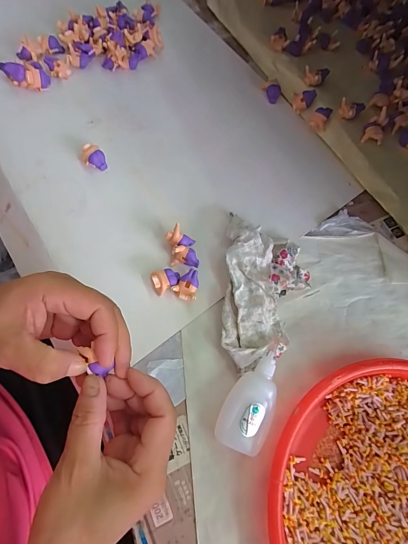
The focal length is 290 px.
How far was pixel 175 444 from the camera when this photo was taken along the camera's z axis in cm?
26.3

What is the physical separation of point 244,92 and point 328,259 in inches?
9.89

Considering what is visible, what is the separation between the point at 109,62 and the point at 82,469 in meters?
0.460

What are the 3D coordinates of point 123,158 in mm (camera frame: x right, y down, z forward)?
(-99, -139, 357)

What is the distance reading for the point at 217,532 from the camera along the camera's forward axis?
24.2 cm

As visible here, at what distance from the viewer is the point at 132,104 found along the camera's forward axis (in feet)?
1.267

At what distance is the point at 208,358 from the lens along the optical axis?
28.7 centimetres

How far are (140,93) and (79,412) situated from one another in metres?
0.388

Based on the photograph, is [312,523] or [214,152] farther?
[214,152]

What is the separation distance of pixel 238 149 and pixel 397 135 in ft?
0.679

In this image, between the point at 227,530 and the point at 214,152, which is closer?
the point at 227,530

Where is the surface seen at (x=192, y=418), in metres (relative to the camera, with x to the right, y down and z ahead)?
(-0.010, 0.137, 0.272)

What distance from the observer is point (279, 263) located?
313 millimetres

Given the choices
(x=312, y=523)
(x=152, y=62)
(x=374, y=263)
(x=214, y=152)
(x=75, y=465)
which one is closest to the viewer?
(x=75, y=465)

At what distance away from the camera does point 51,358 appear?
7.65 inches

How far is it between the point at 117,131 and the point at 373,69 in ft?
1.200

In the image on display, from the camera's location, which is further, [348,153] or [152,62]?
[152,62]

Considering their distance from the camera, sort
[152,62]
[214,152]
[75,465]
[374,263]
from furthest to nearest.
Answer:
[152,62] > [214,152] > [374,263] > [75,465]

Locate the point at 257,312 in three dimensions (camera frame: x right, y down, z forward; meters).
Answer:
(0.052, 0.039, 0.285)

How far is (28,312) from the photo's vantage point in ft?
0.673

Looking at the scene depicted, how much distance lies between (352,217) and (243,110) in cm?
19.9

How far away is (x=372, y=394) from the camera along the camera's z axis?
0.265 metres

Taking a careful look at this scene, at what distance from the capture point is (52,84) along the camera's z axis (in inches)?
15.03
